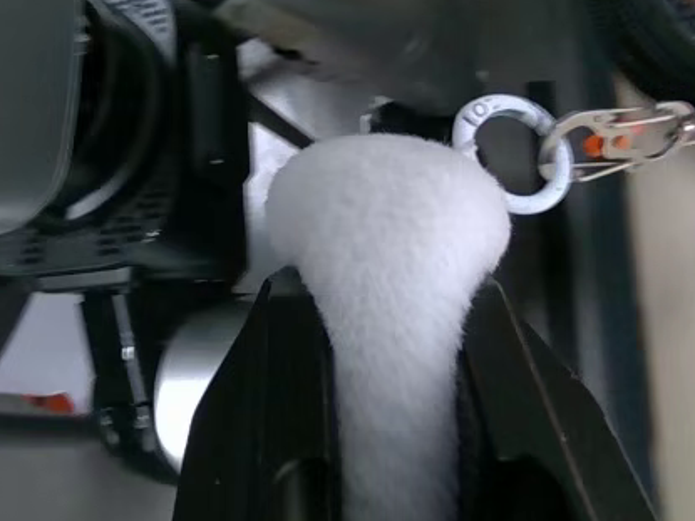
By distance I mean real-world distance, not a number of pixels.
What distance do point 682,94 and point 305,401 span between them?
0.468 feet

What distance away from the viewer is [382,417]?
2.72 inches

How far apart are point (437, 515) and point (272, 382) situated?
0.071ft

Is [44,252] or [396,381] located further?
[44,252]

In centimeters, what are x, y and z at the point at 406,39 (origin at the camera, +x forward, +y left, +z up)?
(42.4, -3.8, 14.4)

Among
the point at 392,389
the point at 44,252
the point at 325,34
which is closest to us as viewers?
the point at 392,389

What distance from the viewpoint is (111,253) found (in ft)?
0.792

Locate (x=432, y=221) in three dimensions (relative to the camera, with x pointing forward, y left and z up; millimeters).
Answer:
(77, -10, 5)

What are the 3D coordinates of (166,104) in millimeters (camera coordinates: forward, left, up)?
(236, 67, 57)

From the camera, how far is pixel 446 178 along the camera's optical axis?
8.1 cm

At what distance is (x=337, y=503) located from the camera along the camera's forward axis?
6.6 centimetres

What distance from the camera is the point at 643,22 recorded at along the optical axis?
0.157 meters

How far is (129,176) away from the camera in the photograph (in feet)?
0.757

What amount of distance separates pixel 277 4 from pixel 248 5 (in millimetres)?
15

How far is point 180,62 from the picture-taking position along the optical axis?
24.4 centimetres

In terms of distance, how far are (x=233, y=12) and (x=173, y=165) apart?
0.395 ft

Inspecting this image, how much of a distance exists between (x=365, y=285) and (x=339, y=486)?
0.021m

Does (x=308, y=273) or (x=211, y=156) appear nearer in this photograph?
(x=308, y=273)

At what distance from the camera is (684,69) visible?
16.0cm

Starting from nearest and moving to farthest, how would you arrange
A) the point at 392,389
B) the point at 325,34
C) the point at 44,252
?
the point at 392,389 < the point at 44,252 < the point at 325,34

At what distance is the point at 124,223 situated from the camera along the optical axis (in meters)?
0.238

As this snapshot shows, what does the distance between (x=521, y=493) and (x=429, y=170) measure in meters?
0.038
